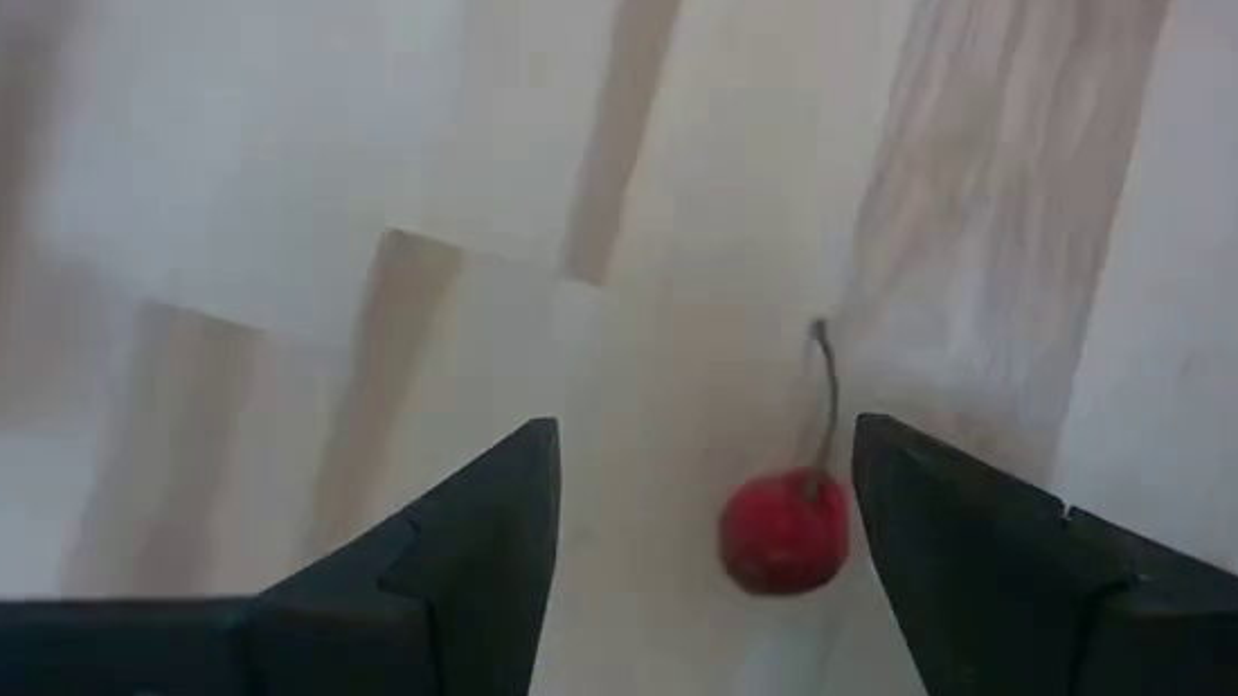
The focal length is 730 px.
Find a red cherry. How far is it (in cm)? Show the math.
Position in the image: (784, 519)
Endpoints: (719, 531), (847, 531)
Apparent span = 847 - 719 = 128 px
Physical span ≈ 2.2 cm
Distance from the camera = focal length · physical span / apparent span = 730 · 2.2 / 128 = 12.5 cm
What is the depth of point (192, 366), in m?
0.14
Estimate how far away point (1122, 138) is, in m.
0.14
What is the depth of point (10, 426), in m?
0.14
